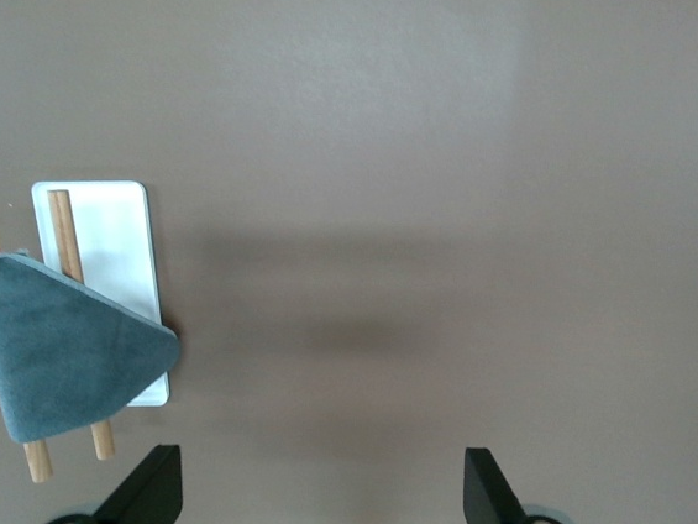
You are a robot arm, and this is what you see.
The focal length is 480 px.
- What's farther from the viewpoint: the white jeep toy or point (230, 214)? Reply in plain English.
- I can't find the white jeep toy in this picture.
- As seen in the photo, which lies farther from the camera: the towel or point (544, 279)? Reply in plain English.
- I think point (544, 279).
